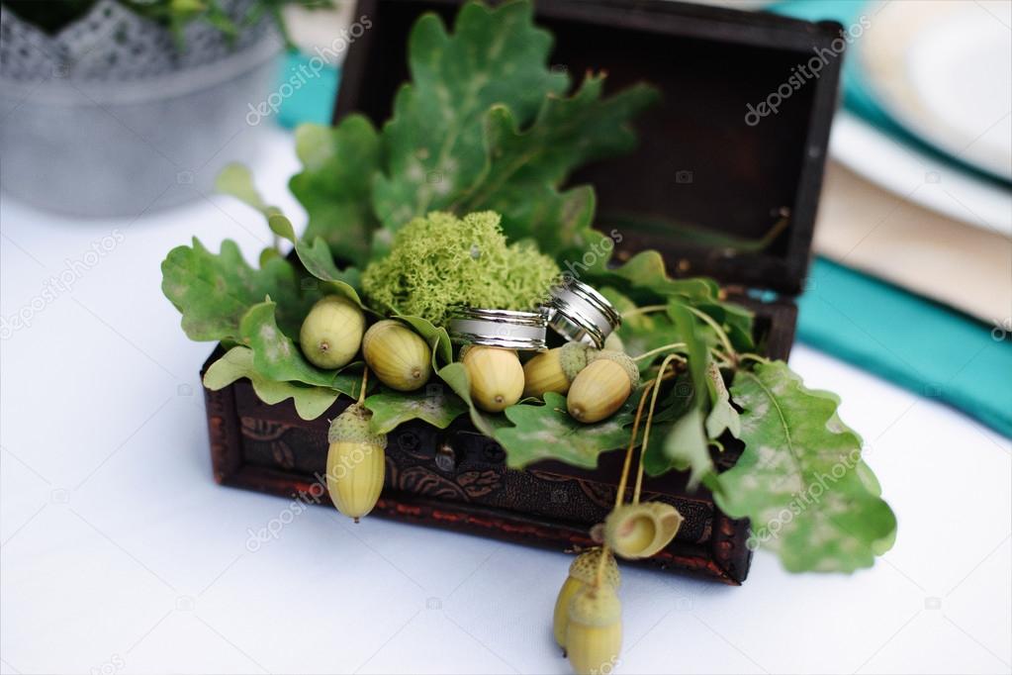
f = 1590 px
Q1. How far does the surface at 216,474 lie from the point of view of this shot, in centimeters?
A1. 36.8 cm

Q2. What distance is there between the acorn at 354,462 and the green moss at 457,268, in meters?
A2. 0.050 m

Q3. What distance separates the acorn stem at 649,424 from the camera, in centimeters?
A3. 32.5 cm

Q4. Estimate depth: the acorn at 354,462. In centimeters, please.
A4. 32.9 cm

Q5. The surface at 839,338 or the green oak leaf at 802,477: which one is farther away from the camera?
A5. the surface at 839,338

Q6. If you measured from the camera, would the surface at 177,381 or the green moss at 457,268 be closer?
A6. the green moss at 457,268

